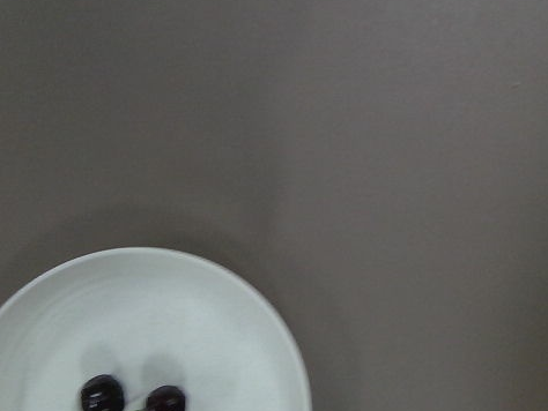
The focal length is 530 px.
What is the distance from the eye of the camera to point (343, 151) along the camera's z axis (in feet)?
1.148

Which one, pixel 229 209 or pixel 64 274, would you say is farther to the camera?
pixel 229 209

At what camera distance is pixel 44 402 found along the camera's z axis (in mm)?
325

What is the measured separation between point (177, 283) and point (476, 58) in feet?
0.807

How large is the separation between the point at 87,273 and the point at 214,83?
0.465ft

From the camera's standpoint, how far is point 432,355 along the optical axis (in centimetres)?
34.2

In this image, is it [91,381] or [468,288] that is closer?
[91,381]

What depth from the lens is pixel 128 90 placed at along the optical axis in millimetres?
348

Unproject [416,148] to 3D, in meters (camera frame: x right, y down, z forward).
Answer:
(0.094, -0.038, 0.352)

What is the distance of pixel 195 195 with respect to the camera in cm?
34.4

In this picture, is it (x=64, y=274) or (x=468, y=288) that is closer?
(x=64, y=274)

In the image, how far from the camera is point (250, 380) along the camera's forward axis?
33.0 cm

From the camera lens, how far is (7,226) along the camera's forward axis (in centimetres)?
33.8

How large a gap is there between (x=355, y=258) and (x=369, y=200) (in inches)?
1.53

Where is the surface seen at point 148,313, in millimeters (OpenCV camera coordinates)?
(-77, 67, 330)

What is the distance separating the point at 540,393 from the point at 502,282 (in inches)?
3.06

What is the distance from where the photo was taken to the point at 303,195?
13.65 inches

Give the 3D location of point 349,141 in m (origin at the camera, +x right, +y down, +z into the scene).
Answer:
(0.050, -0.042, 0.350)

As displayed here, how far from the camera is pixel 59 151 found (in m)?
0.343

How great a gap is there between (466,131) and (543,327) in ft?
0.462

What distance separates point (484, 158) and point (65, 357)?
29.6cm
